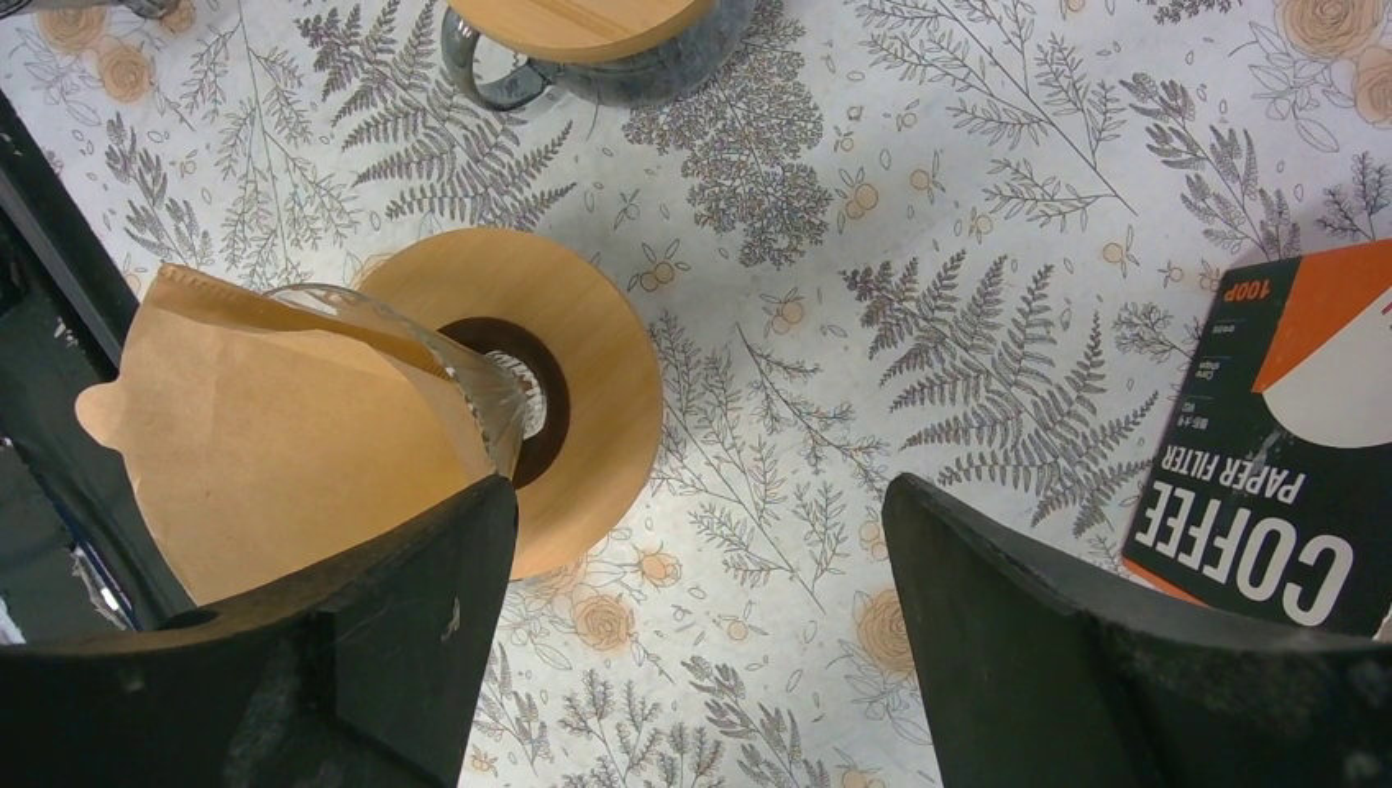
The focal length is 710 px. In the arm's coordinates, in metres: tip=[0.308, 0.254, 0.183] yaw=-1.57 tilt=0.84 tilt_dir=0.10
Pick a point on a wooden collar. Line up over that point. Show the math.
Wooden collar: at (591, 376)
Going straight down, the gripper lands at: (747, 427)
Gap right in the picture ≈ -0.046 m
Gap up in the picture ≈ 0.024 m
Picture right, in the arm's axes = (cos(yaw), sin(yaw)) = (cos(-1.57), sin(-1.57)) = (0.001, -1.000)
Picture up, in the arm's axes = (-sin(yaw), cos(yaw)) = (1.000, 0.001)
Move = gap right * picture right + gap up * picture up = -0.046 * (0.001, -1.000) + 0.024 * (1.000, 0.001) = (0.024, 0.046) m
Goal = tip + move = (0.308, 0.254) + (0.024, 0.046) = (0.332, 0.300) m
Length of the move = sqrt(0.024^2 + 0.046^2) = 0.052 m
Lined up before the move (within 0.02 m)? 0.052 >= 0.02, so no
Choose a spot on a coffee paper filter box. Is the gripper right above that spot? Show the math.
Coffee paper filter box: at (1263, 493)
Going straight down, the gripper lands at: (747, 427)
Gap right in the picture ≈ 0.177 m
Gap up in the picture ≈ -0.018 m
Picture right, in the arm's axes = (cos(yaw), sin(yaw)) = (cos(-1.57), sin(-1.57)) = (0.001, -1.000)
Picture up, in the arm's axes = (-sin(yaw), cos(yaw)) = (1.000, 0.001)
Move = gap right * picture right + gap up * picture up = 0.177 * (0.001, -1.000) + (-0.018) * (1.000, 0.001) = (-0.018, -0.177) m
Goal = tip + move = (0.308, 0.254) + (-0.018, -0.177) = (0.290, 0.077) m
Length of the move = sqrt((-0.018)^2 + (-0.177)^2) = 0.178 m
Lined up (within 0.02 m)? 0.178 >= 0.02, so no
